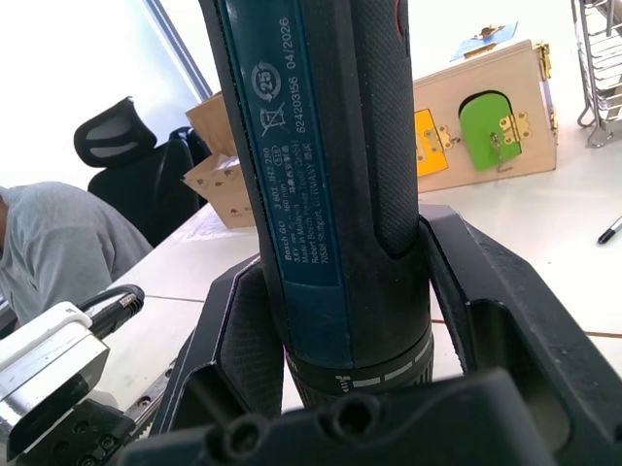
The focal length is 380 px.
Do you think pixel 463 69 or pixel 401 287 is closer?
pixel 401 287

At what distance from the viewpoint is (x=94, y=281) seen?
0.870m

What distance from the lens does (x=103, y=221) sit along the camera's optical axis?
91.0 centimetres

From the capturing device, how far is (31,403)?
0.125m

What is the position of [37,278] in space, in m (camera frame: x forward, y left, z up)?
(0.843, 0.621, -0.105)

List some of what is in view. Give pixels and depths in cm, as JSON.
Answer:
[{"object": "person", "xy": [58, 252], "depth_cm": 84.1}]

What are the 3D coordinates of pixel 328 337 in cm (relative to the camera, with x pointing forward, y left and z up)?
(7.6, -0.3, -2.1)

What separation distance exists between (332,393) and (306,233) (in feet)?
0.126

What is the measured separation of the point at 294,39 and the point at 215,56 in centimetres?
1.5

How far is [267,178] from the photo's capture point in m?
0.065

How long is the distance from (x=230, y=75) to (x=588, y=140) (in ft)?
1.345

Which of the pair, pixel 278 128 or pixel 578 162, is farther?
pixel 578 162

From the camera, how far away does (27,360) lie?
13.3 centimetres

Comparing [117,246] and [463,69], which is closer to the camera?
[463,69]

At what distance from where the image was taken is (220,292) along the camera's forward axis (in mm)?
76

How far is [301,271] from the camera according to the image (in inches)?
2.77

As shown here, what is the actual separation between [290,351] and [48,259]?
956 mm

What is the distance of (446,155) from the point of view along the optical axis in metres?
0.385
